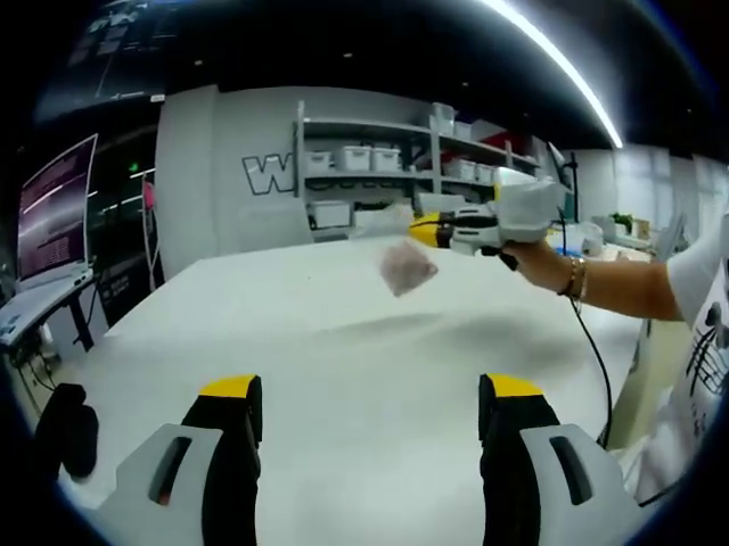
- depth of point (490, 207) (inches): 12
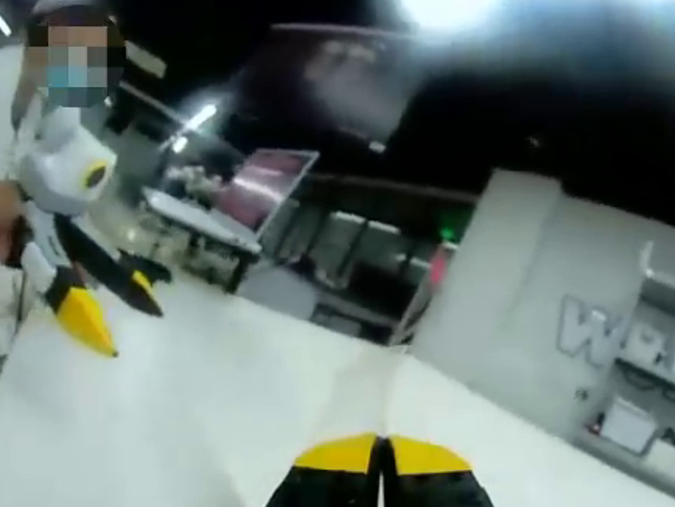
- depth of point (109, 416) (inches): 7
